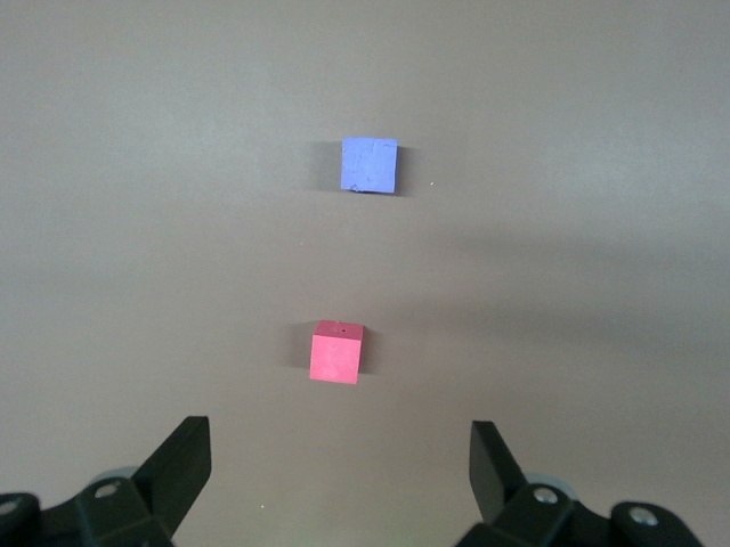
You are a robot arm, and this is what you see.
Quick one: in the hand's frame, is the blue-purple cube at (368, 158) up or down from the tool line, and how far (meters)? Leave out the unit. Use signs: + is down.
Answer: -0.166
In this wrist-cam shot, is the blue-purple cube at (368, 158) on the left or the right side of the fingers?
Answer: right
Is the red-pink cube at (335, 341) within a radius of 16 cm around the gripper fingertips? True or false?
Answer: False.
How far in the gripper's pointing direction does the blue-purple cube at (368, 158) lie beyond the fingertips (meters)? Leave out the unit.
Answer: 0.348
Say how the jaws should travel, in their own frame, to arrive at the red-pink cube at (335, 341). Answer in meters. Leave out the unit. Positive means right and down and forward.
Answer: [-0.030, 0.048, 0.377]
